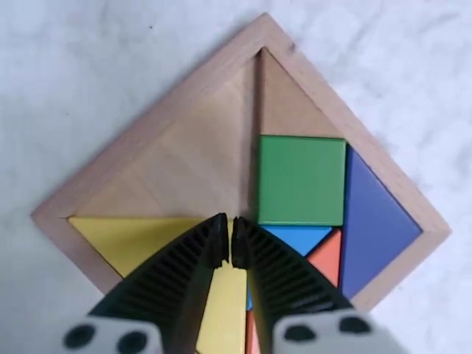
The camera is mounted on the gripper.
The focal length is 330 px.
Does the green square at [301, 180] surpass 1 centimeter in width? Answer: Yes.
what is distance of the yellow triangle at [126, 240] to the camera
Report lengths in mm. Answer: 131
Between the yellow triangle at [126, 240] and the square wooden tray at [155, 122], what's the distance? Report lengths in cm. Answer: 4.8
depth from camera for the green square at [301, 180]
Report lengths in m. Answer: 0.132
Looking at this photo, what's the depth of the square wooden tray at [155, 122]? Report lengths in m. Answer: 0.132
